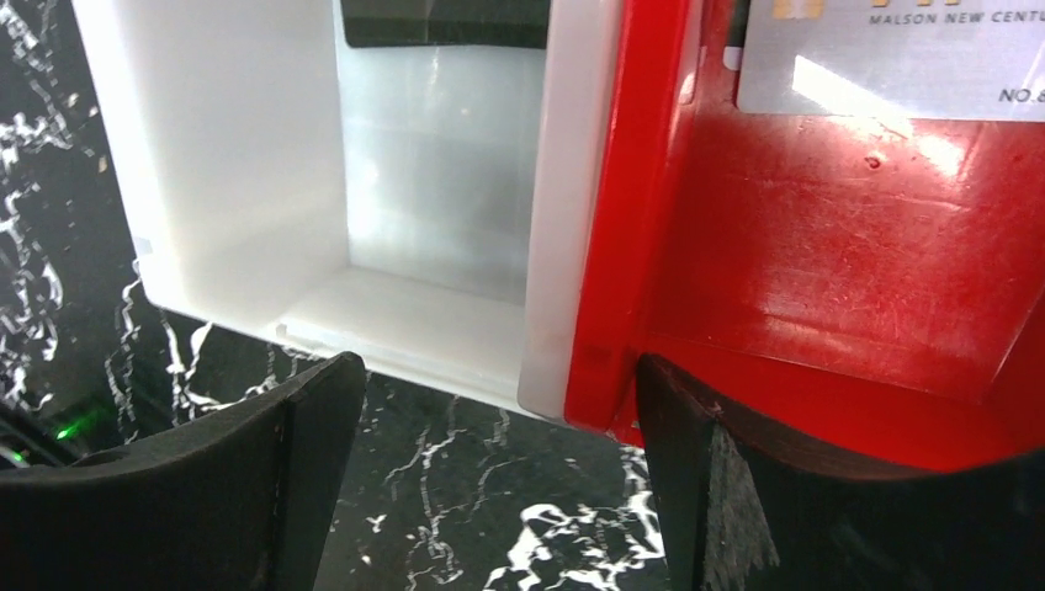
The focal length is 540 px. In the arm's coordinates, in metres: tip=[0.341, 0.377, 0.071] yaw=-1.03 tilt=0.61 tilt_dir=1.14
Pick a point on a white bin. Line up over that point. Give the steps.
White bin: pixel (350, 222)
Going straight down, the gripper lands at: (549, 302)
Error right in the picture ≈ -0.083 m
Error up in the picture ≈ 0.022 m
Picture right, in the arm's axes = (cos(yaw), sin(yaw)) = (cos(-1.03), sin(-1.03)) = (0.515, -0.857)
Picture up, in the arm's axes = (-sin(yaw), cos(yaw)) = (0.857, 0.515)
Move = error right * picture right + error up * picture up = -0.083 * (0.515, -0.857) + 0.022 * (0.857, 0.515) = (-0.024, 0.082) m
Goal = tip + move = (0.341, 0.377) + (-0.024, 0.082) = (0.317, 0.459) m
Length of the move = sqrt((-0.024)^2 + 0.082^2) = 0.085 m
Already lined up (within 0.02 m)? 0.085 >= 0.02, so no
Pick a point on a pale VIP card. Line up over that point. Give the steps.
Pale VIP card: pixel (880, 58)
Going straight down, the gripper lands at: (549, 302)
Error right in the picture ≈ 0.086 m
Error up in the picture ≈ 0.079 m
Picture right, in the arm's axes = (cos(yaw), sin(yaw)) = (cos(-1.03), sin(-1.03)) = (0.515, -0.857)
Picture up, in the arm's axes = (-sin(yaw), cos(yaw)) = (0.857, 0.515)
Move = error right * picture right + error up * picture up = 0.086 * (0.515, -0.857) + 0.079 * (0.857, 0.515) = (0.112, -0.033) m
Goal = tip + move = (0.341, 0.377) + (0.112, -0.033) = (0.453, 0.344) m
Length of the move = sqrt(0.112^2 + (-0.033)^2) = 0.117 m
Already lined up (within 0.02 m)? 0.117 >= 0.02, so no
